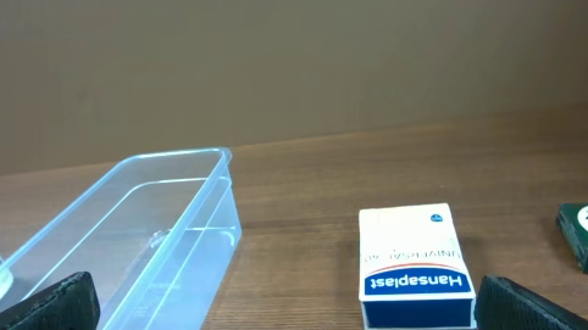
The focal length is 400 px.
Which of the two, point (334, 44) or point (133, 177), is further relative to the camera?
point (334, 44)

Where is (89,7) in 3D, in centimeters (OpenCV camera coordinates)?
(-29.4, -22.6, 55.9)

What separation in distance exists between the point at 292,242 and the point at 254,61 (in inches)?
11.24

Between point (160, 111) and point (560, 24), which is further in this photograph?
point (160, 111)

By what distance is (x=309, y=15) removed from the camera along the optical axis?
0.53 meters

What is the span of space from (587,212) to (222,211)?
325 mm

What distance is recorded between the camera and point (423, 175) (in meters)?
0.47

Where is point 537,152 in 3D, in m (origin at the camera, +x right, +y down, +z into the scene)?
(0.292, -0.015, 0.469)

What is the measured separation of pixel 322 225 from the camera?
427mm

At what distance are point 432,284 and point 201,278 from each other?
0.615 ft

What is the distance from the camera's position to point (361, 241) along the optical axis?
333 mm

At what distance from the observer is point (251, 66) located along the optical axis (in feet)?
1.89

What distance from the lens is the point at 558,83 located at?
533mm

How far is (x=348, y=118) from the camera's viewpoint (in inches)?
23.63

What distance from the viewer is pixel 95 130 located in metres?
0.67

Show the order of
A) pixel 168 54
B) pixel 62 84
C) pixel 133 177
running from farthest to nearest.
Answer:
pixel 62 84
pixel 168 54
pixel 133 177

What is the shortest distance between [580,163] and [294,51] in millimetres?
376

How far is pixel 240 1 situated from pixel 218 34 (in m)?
0.06

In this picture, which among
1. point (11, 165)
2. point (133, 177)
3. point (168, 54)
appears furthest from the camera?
point (11, 165)

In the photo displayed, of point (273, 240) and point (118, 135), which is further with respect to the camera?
point (118, 135)

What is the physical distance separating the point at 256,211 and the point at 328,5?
0.28 metres

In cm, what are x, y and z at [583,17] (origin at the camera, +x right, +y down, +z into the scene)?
(36.7, -18.7, 48.5)

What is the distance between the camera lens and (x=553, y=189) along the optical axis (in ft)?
1.33
